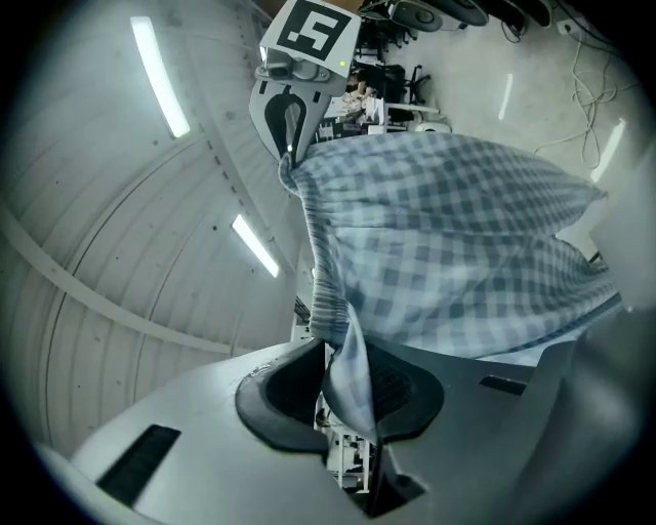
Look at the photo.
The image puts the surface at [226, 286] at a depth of 182 cm.
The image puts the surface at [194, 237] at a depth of 135 cm.
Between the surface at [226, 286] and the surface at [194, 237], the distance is 77 cm.
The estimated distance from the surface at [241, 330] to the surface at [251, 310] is 39 cm.
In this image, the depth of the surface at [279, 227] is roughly 353 cm.
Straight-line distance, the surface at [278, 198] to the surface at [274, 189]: 27 cm.
